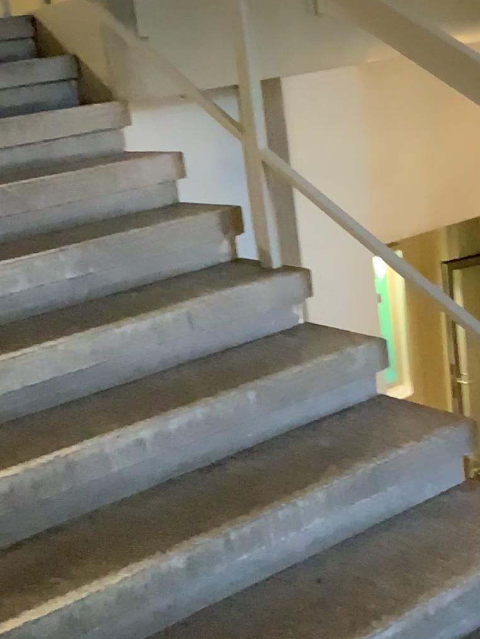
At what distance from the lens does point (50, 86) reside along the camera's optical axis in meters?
3.42

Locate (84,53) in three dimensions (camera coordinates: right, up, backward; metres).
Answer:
(-0.54, 0.91, -3.48)

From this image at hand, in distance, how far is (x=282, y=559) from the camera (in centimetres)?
216

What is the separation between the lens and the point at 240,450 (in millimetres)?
2424

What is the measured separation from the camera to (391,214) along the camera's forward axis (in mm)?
4730

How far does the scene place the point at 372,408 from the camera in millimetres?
2597

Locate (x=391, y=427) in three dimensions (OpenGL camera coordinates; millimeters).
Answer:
(367, -261, -2446)

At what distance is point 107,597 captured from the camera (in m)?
1.88

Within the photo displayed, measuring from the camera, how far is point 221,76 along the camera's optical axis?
3.65 meters

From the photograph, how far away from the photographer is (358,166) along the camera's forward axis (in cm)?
452

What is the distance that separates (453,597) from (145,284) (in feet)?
4.00

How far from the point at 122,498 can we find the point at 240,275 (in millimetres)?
808

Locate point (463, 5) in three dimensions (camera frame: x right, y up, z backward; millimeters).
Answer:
(947, 1334, -4369)

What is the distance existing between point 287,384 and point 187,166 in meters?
1.77

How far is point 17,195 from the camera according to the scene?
2.91 meters
